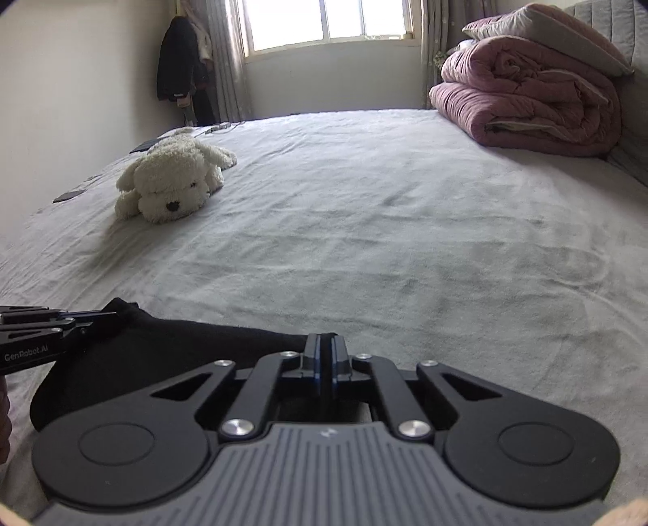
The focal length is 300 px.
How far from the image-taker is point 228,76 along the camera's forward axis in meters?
1.993

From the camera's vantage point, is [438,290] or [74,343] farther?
[438,290]

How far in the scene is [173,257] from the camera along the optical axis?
1.053ft

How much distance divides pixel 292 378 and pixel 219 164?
453 mm

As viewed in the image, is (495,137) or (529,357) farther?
(495,137)

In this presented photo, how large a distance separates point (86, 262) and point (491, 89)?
3.041 ft

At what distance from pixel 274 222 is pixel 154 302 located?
0.172 m

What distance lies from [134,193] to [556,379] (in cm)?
60.5

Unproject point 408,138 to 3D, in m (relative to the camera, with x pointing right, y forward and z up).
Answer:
(0.205, 0.680, 0.322)

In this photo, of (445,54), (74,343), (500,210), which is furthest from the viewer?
(445,54)

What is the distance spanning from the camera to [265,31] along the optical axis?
1.946m

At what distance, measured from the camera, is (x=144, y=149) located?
123.3cm

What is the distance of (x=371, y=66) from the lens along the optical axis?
6.211 feet

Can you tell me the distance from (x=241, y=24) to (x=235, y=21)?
73 millimetres

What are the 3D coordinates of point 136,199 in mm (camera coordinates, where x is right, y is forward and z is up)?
(-331, 444, 121)

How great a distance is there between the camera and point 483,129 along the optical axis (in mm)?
606

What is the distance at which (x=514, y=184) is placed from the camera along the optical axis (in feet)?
1.308

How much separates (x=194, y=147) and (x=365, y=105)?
204.1 centimetres

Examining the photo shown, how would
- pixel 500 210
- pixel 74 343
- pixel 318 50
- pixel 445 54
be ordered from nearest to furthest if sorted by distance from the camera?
1. pixel 74 343
2. pixel 500 210
3. pixel 445 54
4. pixel 318 50

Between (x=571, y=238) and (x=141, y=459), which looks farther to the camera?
(x=571, y=238)

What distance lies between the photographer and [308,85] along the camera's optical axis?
2.077 metres

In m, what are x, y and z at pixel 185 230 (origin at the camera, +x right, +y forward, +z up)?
(-0.193, 0.381, 0.053)

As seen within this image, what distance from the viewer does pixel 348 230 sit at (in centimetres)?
32.7
